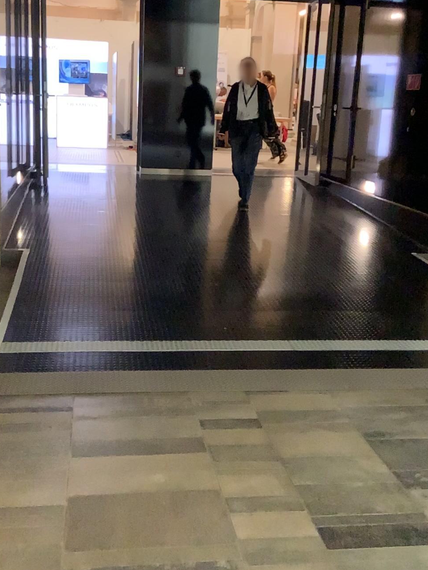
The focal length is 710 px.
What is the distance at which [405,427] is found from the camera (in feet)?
11.5

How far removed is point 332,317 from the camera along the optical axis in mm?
4900

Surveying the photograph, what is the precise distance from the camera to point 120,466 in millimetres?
2982

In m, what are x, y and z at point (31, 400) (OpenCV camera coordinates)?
(-0.91, 0.58, 3.56)

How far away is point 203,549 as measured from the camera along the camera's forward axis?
248 centimetres

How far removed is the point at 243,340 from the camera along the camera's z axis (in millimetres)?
4460

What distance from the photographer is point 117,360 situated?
4.09 meters

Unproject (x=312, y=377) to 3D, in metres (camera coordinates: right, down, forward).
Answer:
(0.56, 0.52, 4.07)

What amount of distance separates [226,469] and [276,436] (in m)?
0.40

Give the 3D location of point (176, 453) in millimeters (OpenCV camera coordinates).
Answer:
(-161, 731, 3118)

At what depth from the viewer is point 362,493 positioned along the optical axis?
289 cm

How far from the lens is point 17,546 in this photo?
2.44m

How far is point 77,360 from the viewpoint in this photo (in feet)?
13.3
